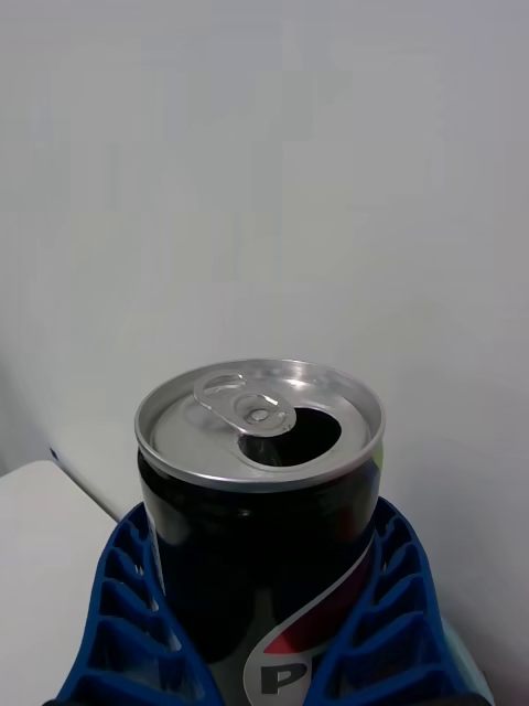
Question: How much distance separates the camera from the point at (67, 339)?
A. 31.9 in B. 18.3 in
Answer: B. 18.3 in

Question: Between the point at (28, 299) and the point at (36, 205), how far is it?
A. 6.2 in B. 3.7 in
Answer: A. 6.2 in

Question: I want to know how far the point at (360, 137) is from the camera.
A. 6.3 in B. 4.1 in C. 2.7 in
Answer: A. 6.3 in

